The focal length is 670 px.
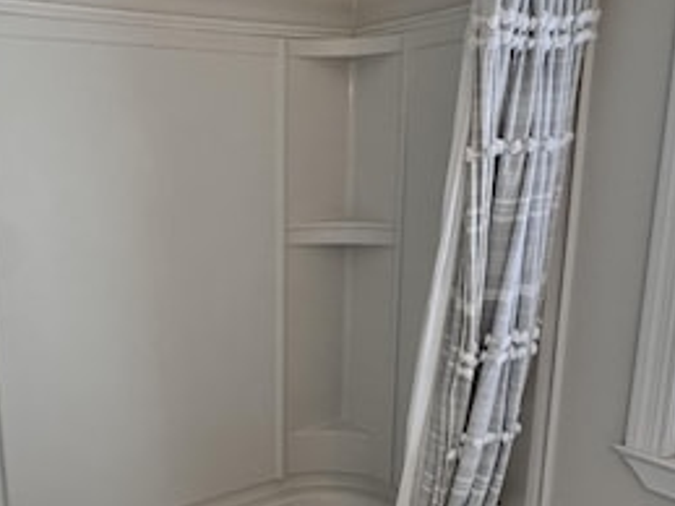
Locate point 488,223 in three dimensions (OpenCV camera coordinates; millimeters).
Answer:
(313, -57, 1585)

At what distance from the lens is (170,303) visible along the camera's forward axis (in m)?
1.94

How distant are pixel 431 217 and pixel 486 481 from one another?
30.1 inches

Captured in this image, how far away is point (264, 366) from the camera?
2187 millimetres

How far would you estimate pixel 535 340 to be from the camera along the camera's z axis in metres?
1.69

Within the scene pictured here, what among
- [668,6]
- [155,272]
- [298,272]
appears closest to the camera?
[668,6]

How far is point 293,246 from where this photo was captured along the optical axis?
86.9 inches

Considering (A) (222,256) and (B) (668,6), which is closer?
(B) (668,6)

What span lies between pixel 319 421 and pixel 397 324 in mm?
465

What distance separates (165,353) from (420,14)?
1.24 meters

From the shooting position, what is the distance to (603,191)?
1.67 metres

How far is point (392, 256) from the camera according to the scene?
220cm

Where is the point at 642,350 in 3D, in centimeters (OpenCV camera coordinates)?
(64, 23, 160)

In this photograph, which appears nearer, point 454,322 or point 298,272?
point 454,322

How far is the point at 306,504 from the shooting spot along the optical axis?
2273 mm

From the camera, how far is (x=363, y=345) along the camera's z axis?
2.32m

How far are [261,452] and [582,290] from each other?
113 centimetres

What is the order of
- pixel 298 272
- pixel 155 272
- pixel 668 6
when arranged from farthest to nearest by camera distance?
pixel 298 272, pixel 155 272, pixel 668 6

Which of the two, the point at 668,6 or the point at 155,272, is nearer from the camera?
the point at 668,6

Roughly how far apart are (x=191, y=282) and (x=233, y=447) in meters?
0.58

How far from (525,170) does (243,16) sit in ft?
3.11

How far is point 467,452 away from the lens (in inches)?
64.5

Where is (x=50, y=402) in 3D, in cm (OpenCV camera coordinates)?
(-81, 42, 174)
